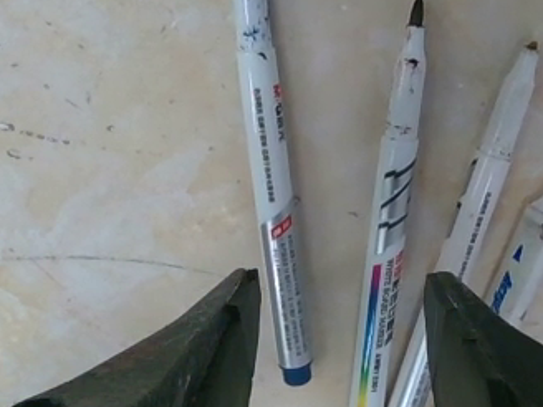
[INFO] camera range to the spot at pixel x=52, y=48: 0.18 m.
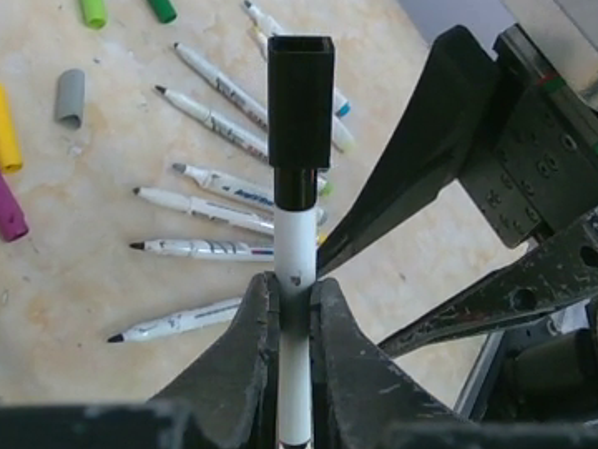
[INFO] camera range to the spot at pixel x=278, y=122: 0.12 m.
